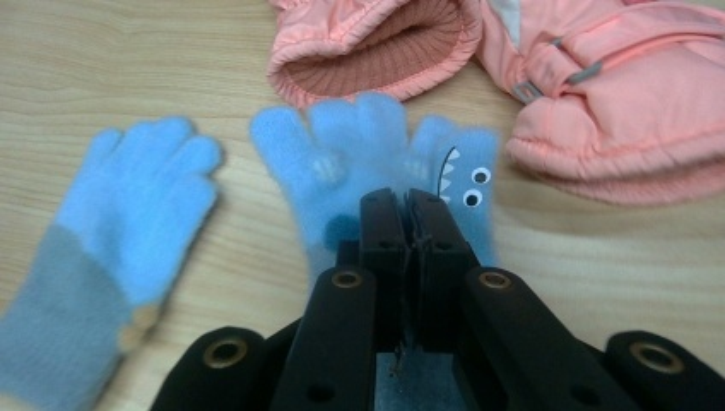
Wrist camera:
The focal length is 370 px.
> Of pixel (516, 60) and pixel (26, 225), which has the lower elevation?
pixel (26, 225)
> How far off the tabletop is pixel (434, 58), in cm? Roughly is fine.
2
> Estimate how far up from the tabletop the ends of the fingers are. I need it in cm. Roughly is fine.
5
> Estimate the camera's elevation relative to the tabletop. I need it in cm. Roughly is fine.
15
